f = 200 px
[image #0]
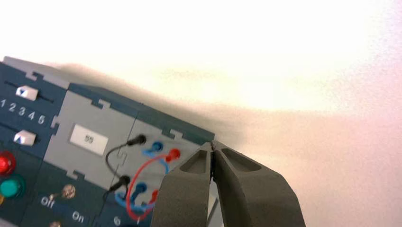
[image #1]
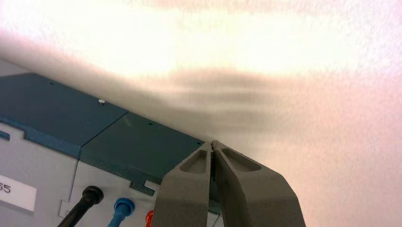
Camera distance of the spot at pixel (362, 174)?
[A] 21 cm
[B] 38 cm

A

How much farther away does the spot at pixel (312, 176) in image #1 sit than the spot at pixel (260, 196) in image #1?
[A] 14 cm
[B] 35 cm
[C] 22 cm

A

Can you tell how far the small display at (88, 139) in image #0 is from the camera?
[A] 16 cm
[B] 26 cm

B

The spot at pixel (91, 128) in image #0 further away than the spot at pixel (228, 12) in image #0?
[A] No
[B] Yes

A

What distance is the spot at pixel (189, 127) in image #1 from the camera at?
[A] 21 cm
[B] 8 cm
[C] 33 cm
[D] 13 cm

A

